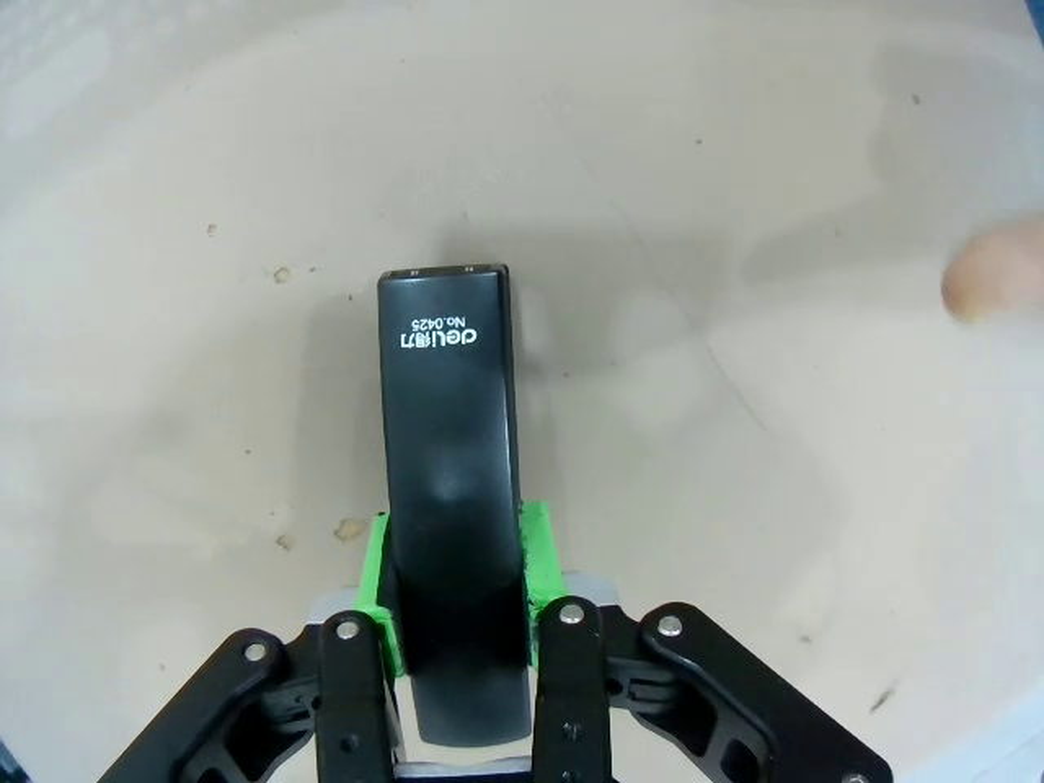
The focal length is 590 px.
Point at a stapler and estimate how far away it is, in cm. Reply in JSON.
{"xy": [454, 426], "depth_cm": 12.6}
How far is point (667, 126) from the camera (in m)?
0.149
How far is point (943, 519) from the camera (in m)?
0.180
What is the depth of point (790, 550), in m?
0.180
